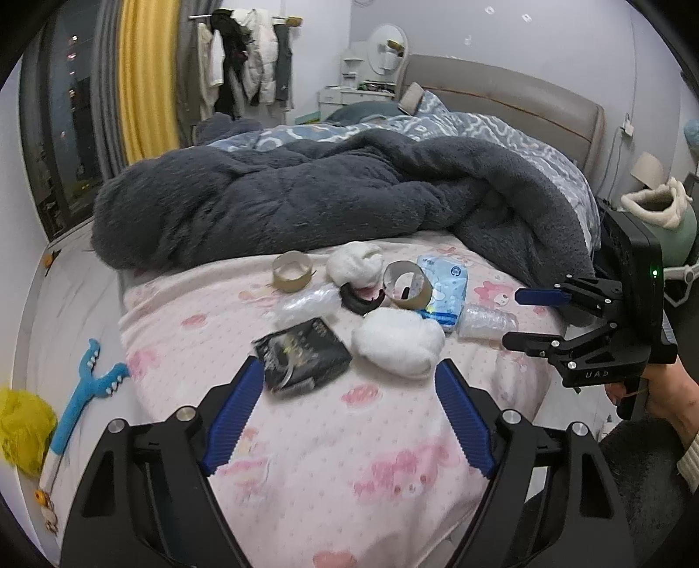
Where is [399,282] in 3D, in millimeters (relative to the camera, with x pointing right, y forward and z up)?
(50, 259, 7)

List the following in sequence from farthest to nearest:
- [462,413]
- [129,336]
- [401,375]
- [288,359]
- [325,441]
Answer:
[129,336]
[401,375]
[288,359]
[325,441]
[462,413]

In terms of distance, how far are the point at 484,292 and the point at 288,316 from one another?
0.252 meters

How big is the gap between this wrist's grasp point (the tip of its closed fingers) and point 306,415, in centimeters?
8.9

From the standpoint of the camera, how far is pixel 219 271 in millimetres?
299

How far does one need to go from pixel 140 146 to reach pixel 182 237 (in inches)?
69.27

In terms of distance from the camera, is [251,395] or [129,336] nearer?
[251,395]

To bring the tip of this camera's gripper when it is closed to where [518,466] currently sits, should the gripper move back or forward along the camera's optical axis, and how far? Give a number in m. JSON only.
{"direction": "back", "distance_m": 0.080}

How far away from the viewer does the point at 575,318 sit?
0.913ft

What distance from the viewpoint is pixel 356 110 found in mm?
1307

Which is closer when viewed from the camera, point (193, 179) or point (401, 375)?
point (401, 375)

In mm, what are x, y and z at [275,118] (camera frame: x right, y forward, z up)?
(-624, 1910, 1474)

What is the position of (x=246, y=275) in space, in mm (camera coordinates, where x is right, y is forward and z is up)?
(-123, 312, 17)

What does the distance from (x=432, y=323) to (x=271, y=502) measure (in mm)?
192

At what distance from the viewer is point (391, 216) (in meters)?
0.372

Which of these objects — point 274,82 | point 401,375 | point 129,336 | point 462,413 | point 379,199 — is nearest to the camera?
point 462,413

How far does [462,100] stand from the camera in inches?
53.95

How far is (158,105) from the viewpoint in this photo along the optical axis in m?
1.129

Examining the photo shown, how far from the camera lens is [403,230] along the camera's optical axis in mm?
395

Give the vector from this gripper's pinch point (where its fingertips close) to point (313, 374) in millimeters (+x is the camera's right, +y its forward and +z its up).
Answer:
(-26, 67, -30)

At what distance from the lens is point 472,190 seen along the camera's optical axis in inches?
15.07

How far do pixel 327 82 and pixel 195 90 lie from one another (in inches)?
54.01

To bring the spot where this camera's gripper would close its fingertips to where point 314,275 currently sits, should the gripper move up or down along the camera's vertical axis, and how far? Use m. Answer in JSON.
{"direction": "up", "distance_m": 0.052}

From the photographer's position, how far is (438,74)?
1.410m

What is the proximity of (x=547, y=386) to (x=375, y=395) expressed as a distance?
24.2 centimetres

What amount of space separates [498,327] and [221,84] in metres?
1.939

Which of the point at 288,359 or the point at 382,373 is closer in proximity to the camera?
the point at 288,359
